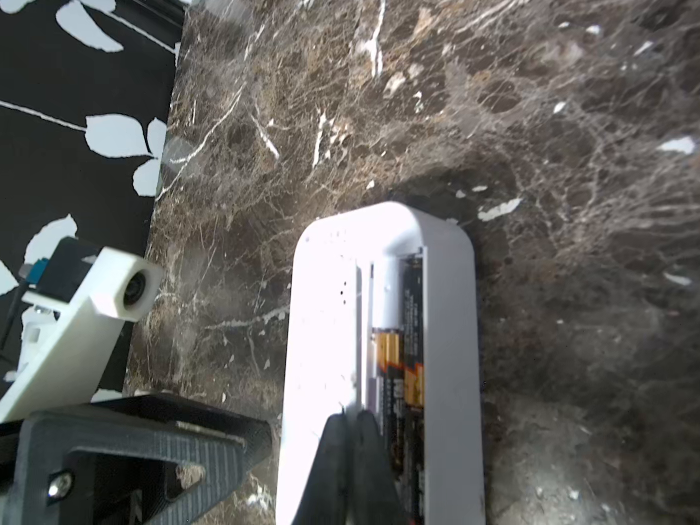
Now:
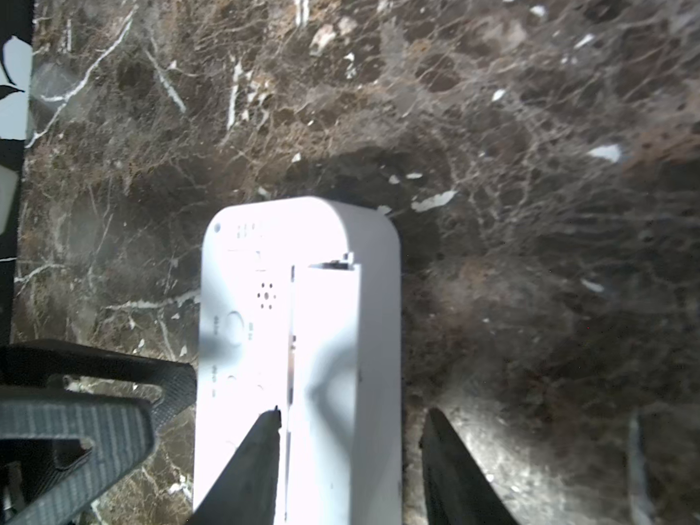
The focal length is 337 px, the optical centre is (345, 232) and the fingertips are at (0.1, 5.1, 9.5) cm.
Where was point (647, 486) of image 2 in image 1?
out of view
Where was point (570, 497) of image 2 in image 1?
[677, 521]
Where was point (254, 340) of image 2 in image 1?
[332, 336]
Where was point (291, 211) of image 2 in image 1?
[371, 215]
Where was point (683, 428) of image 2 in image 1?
out of view
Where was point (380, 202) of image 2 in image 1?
[447, 215]
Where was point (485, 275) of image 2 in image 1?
[556, 276]
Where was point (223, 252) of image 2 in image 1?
[311, 260]
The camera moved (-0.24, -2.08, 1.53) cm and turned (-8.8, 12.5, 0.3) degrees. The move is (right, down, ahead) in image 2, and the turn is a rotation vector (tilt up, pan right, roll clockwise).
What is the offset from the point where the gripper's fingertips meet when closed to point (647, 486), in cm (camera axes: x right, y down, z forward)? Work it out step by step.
Same point in image 1: out of view, so can't triangulate
Estimated depth ≈ 9.8 cm
Right of the camera ≈ 8.9 cm
Down from the camera ≈ 6.9 cm
From the fingertips = (right, down, depth) - fingertips = (8.9, 6.9, 9.8) - (0.1, 5.1, 9.5) = (8.8, 1.8, 0.3) cm
Between the fingers? no
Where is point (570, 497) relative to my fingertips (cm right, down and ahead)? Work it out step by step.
Same point in image 1: (677, 521)
Lens distortion: small
Without the rotation = (677, 521) rotated by (8.8, -12.5, -0.3) degrees = (535, 406)
Parallax in y = 406 - 497 = -91 px
Pixels from centre = 406 - 232 = 174 px
Depth = (focal length × move down - pixels from centre × move ahead) / parallax = (337 × (-2.08) - 174 × 1.53) / (-91) = (-700.96 - 266.22) / (-91) = -967.18 / (-91) = 10.6 cm
Right of the camera ≈ 7.1 cm
Down from the camera ≈ 7.8 cm
From the fingertips = (right, down, depth) - fingertips = (7.1, 7.8, 10.6) - (0.1, 5.1, 9.5) = (7.0, 2.7, 1.1) cm
Between the fingers? no
